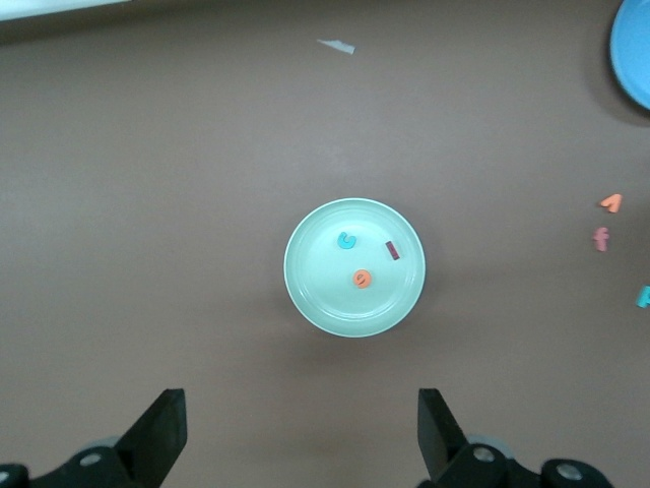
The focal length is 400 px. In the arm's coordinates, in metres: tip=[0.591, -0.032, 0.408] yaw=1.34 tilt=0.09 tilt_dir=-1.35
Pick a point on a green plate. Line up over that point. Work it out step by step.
Green plate: pixel (337, 243)
Spot straight below the gripper: (344, 255)
Offset right in the image ≈ -0.009 m
Offset up in the image ≈ 0.017 m
Image right, in the arm's axes = (cos(yaw), sin(yaw)) = (cos(1.34), sin(1.34)) = (0.229, 0.973)
Image up, in the arm's axes = (-sin(yaw), cos(yaw)) = (-0.973, 0.229)
Move = offset right * image right + offset up * image up = -0.009 * (0.229, 0.973) + 0.017 * (-0.973, 0.229) = (-0.019, -0.005) m
Target = tip + move = (0.591, -0.032) + (-0.019, -0.005) = (0.572, -0.037) m
Distance to move = sqrt((-0.019)^2 + (-0.005)^2) = 0.01965 m
Lined up to begin with (within 0.02 m)? 0.01965 < 0.02, so yes
